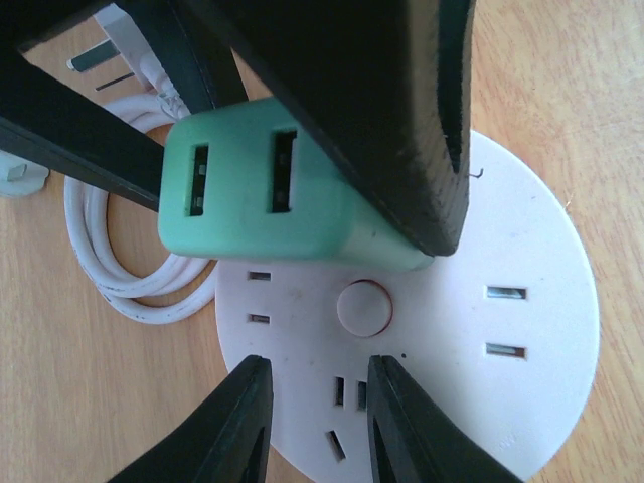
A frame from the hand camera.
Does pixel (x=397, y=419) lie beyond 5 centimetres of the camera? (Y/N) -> Y.
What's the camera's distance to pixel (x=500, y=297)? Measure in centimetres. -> 8.7
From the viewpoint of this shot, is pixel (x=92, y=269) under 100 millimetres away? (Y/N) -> N.
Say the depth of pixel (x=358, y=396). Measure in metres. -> 0.100
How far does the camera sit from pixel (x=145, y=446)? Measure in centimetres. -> 16.9
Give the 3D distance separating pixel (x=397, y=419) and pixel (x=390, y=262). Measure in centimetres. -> 2.7
